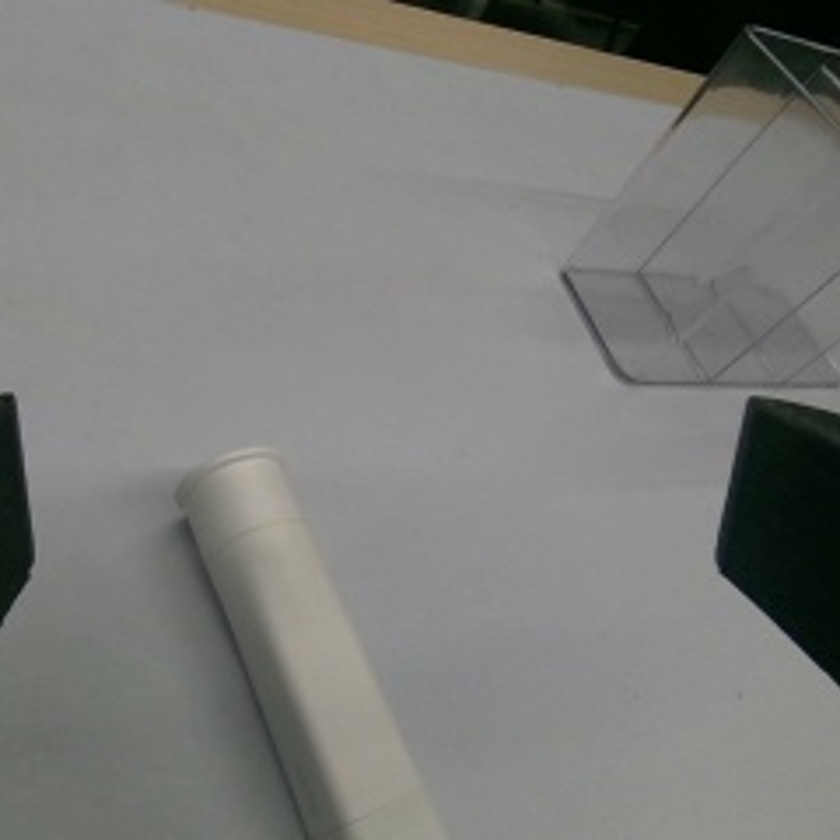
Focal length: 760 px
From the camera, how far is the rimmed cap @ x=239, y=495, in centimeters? 16.7
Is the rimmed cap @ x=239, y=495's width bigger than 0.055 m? No
